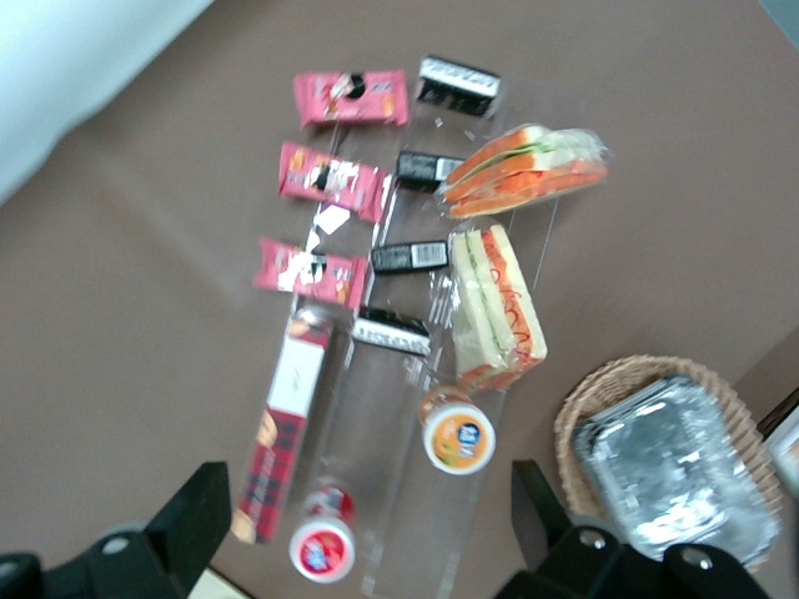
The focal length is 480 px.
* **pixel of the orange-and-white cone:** orange-and-white cone not visible
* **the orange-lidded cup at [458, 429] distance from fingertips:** 0.23 metres
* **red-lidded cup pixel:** [321, 549]
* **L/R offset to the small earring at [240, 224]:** small earring not visible
